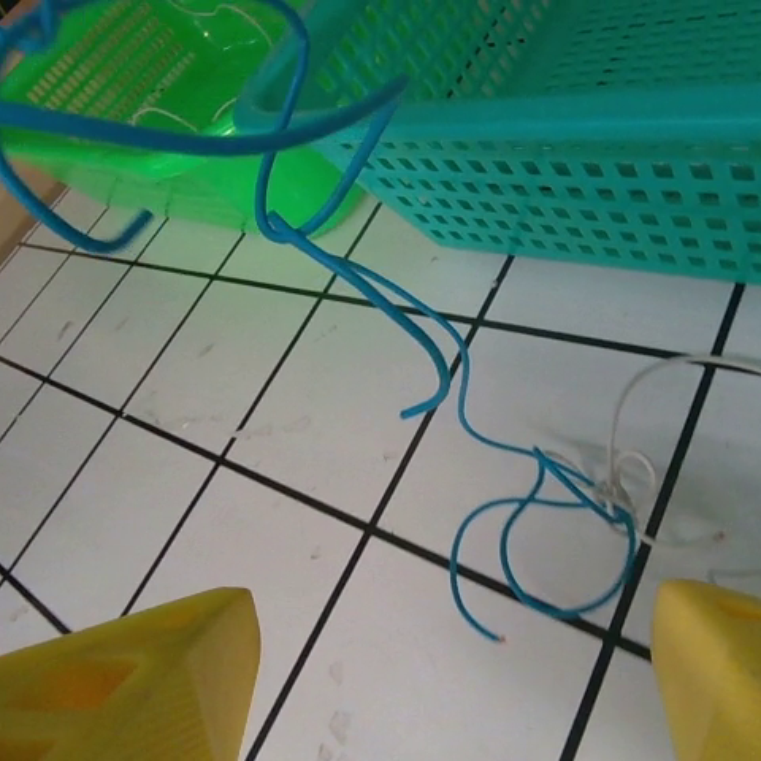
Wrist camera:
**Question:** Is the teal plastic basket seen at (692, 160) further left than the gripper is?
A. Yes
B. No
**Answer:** B

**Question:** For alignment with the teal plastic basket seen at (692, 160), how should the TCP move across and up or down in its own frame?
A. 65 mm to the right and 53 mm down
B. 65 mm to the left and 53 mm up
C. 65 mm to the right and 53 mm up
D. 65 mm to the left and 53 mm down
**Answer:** C

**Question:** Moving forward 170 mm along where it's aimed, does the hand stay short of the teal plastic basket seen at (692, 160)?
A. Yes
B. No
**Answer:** B

